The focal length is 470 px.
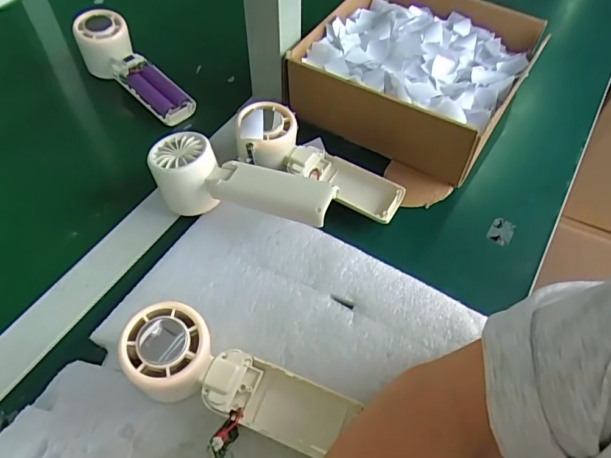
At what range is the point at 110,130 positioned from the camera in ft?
2.71

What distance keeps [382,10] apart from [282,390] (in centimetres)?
42.8

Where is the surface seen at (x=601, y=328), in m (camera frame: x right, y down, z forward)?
(0.143, 0.048, 0.225)

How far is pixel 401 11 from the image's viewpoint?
0.51 m

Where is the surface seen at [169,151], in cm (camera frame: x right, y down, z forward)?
(-11.7, -6.6, 39.8)

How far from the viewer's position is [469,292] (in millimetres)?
386

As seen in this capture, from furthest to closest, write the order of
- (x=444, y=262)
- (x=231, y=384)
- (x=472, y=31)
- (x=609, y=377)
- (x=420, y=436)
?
(x=472, y=31), (x=444, y=262), (x=231, y=384), (x=420, y=436), (x=609, y=377)

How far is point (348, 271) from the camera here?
383 mm

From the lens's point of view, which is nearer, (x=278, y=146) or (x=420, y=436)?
(x=420, y=436)

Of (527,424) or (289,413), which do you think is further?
(289,413)

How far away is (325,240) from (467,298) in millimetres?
126

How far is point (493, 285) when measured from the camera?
0.39 meters

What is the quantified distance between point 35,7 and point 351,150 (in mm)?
537

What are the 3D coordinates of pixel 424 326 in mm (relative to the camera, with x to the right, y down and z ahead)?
(93, 76, 361)

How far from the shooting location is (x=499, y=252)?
416 millimetres

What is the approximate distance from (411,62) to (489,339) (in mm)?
298

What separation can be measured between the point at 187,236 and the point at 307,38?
0.23m

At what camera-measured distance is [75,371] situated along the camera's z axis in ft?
1.10

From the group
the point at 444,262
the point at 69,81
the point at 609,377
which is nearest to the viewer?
the point at 609,377

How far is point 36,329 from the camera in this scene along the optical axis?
0.36 metres

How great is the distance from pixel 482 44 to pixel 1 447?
1.822ft

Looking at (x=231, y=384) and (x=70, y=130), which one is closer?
(x=231, y=384)

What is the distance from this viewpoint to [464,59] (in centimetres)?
47.3
